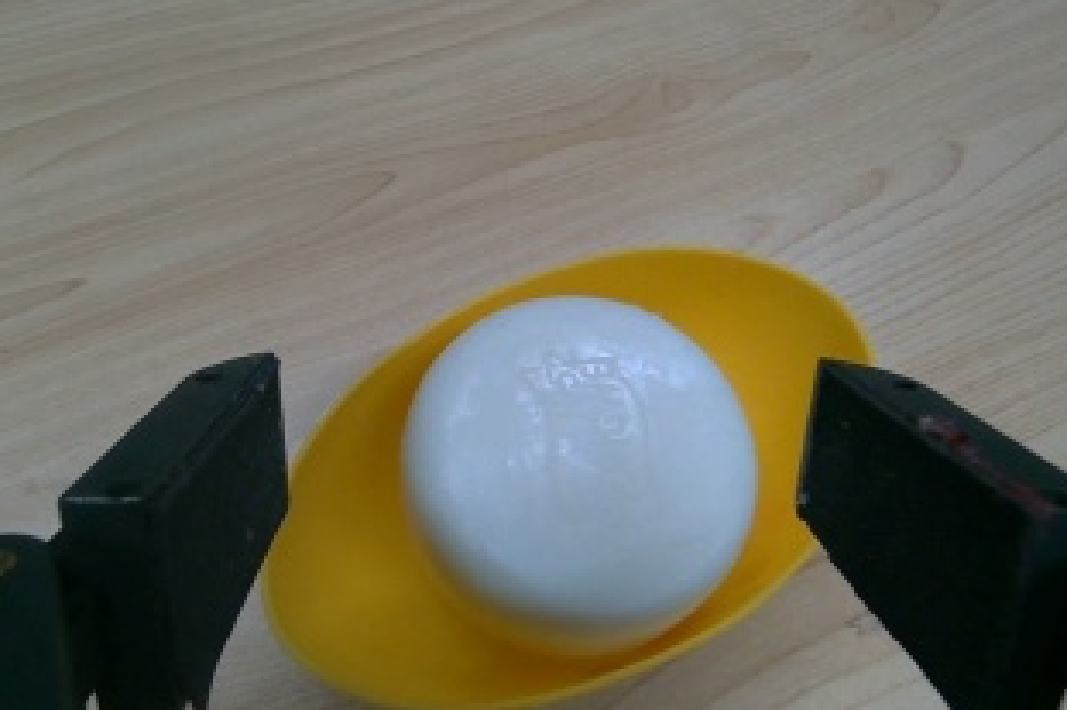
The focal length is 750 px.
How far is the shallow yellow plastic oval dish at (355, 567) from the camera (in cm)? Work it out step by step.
Actual size ~ 7.8 cm
Edge pixels: (508, 283), (628, 673)
Size in the image = sqrt((628 - 508)**2 + (673 - 283)**2) = 408 px
Depth = focal length * actual size / size in the image = 750 * 7.8 / 408 = 14.3 cm
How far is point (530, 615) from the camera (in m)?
0.122
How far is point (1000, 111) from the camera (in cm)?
26.5
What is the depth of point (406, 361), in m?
0.148
